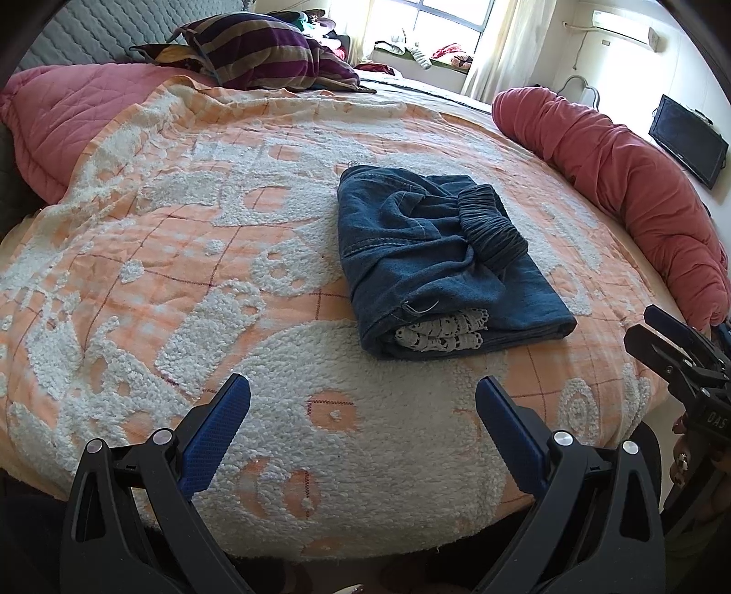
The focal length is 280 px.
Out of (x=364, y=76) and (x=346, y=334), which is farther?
(x=364, y=76)

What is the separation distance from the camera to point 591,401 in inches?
6.69

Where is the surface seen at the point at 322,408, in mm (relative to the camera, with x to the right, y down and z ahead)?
(-21, 56, 138)

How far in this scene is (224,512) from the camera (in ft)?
0.320

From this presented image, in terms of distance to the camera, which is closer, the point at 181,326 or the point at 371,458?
the point at 371,458

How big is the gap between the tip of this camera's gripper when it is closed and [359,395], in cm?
2.3

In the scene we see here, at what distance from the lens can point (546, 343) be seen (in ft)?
0.641

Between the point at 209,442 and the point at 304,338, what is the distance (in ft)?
0.313

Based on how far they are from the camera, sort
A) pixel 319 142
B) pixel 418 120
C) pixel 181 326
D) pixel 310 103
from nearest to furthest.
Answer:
1. pixel 181 326
2. pixel 319 142
3. pixel 310 103
4. pixel 418 120

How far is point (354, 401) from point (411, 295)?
0.064m

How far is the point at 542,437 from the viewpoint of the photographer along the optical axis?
6.6 centimetres

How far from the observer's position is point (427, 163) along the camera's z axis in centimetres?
40.0

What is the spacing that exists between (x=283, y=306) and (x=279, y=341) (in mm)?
27

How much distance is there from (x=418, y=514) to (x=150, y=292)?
0.721ft

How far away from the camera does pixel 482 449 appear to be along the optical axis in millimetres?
140

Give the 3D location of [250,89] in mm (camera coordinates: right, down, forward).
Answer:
(-259, -486, 470)

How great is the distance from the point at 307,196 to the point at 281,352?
18.3 centimetres

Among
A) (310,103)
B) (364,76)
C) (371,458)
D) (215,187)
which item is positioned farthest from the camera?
(364,76)

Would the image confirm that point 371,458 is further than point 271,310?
No

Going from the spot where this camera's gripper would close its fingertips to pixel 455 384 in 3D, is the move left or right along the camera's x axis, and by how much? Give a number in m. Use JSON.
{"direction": "right", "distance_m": 0.058}

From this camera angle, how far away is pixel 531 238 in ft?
1.037

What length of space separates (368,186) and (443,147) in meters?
0.366

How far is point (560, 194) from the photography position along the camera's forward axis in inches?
20.26

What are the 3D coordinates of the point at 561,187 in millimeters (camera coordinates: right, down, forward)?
(526, -301, 560)

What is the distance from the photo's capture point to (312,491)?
11.4cm

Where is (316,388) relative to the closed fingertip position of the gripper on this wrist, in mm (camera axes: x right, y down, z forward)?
(-24, 12, 14)

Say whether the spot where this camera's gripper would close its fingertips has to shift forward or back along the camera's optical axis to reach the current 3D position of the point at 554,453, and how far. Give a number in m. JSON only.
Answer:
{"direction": "back", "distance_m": 0.073}
